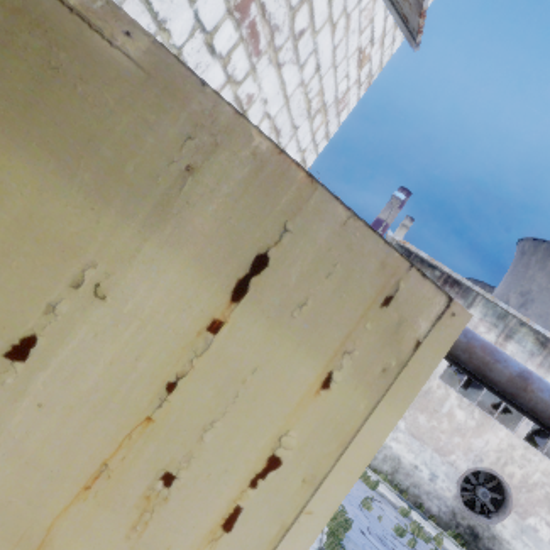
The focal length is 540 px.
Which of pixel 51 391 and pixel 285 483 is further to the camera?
pixel 285 483

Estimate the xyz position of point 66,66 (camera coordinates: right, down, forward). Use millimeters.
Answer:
(-605, -605, 1438)

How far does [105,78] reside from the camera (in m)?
1.49

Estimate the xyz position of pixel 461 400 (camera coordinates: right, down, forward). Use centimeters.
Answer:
(841, 553, 2811)

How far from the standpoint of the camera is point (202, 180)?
5.59 feet

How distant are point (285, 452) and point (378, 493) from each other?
78.9ft

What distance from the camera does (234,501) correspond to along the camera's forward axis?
82.0 inches

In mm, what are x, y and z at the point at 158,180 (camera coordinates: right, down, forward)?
(-369, -300, 1643)

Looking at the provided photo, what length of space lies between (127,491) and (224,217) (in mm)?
976

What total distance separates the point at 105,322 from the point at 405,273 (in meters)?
1.10

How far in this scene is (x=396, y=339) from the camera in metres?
2.19

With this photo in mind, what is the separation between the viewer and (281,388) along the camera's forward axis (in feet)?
6.68

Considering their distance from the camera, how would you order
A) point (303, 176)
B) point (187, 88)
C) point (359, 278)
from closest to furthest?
1. point (187, 88)
2. point (303, 176)
3. point (359, 278)

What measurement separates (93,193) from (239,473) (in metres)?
1.13

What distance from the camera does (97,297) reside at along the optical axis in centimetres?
167

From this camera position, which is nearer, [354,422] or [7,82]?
[7,82]

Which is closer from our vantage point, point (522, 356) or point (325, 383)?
point (325, 383)

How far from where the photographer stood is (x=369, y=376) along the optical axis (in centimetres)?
218

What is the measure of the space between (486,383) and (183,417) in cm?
964

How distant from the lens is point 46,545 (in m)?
1.83

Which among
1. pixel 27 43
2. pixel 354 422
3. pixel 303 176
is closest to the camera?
pixel 27 43

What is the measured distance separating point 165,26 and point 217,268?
1859mm

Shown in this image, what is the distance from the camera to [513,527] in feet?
89.3
